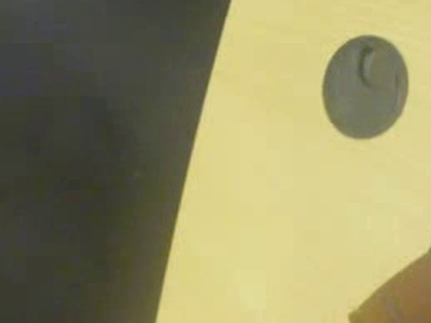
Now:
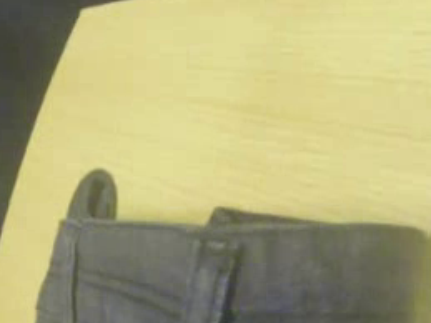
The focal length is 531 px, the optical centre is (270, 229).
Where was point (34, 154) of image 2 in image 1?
[244, 13]
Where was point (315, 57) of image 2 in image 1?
out of view
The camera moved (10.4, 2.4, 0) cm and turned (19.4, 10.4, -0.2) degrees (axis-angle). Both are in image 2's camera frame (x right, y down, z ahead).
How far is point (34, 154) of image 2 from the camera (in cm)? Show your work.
In image 1: (244, 13)
Lens distortion: too large to triangulate
Depth by eye ≈ 41.9 cm
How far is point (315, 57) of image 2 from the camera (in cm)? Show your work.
In image 1: out of view, so can't triangulate
Depth by eye ≈ 21.3 cm
